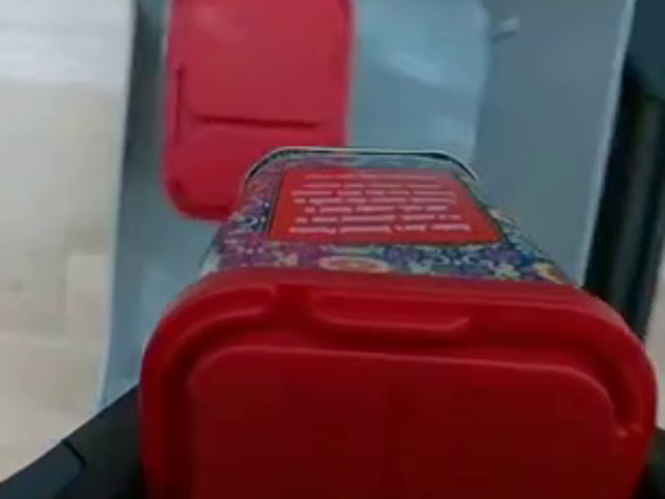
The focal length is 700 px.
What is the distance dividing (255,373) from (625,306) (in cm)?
25.3

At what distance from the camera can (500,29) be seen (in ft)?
0.846

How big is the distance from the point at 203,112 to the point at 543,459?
5.23 inches

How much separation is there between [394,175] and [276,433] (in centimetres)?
5.3

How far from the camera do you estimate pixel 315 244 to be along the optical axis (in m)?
0.075

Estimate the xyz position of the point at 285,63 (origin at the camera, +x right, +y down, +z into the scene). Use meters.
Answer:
(-0.012, -0.047, 0.175)

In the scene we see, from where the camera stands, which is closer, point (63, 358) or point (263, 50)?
point (263, 50)

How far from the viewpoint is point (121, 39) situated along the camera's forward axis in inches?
9.66

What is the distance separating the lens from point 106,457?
0.225ft

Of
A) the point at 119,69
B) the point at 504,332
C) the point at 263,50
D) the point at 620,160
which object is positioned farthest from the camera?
the point at 620,160

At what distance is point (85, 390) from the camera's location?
0.870 feet

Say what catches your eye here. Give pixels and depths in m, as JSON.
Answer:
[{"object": "blue bin", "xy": [560, 1], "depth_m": 0.213}, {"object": "red tin", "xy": [392, 435], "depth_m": 0.063}]

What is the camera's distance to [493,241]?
0.079 metres

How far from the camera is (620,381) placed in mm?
63

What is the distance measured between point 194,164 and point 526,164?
0.113 m

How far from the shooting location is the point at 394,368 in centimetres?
6.1

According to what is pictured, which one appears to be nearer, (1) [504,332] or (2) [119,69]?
(1) [504,332]

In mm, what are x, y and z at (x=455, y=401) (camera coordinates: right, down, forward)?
(11, 13, 62)
